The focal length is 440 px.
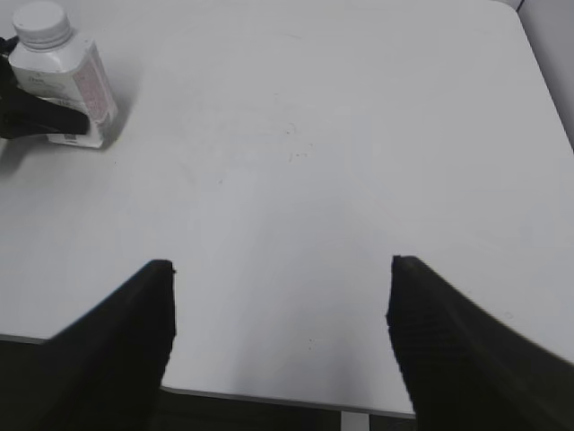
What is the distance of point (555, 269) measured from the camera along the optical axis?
1.337 ft

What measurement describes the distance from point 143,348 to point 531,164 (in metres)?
0.49

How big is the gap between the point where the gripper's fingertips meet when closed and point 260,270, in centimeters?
26.6

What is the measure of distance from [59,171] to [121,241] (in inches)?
4.13

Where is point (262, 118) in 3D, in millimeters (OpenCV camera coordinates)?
(-30, -91, 495)

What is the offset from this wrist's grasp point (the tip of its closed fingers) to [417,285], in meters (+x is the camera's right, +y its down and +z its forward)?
(0.030, -0.006, -0.021)

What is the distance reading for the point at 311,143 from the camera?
47.8 centimetres

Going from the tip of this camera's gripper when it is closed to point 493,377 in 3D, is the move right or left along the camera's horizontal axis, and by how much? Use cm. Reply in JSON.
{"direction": "right", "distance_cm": 3.3}

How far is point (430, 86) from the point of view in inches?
21.57

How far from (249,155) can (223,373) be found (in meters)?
0.22

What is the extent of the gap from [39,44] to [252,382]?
312mm

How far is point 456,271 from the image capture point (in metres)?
0.40

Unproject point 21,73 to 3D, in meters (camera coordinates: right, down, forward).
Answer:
(-0.219, -0.103, 0.364)

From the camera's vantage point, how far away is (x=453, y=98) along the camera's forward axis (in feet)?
1.77

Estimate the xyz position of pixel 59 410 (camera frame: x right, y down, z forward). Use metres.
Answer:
(-0.032, 0.029, 0.062)

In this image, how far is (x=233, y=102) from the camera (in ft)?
1.66

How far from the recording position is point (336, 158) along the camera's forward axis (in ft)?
1.53

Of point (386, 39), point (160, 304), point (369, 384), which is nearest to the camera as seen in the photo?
point (160, 304)

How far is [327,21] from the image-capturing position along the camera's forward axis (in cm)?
61.4

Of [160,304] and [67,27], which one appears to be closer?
[160,304]

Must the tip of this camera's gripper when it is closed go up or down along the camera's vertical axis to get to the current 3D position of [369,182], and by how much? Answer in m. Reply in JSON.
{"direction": "up", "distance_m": 0.042}

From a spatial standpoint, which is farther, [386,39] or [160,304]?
[386,39]

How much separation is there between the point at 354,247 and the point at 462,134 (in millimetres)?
206

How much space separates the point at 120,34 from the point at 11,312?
14.35 inches

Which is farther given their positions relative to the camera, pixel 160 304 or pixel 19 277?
pixel 19 277

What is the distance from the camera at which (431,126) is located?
508 mm

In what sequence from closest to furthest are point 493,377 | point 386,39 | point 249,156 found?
point 493,377 → point 249,156 → point 386,39
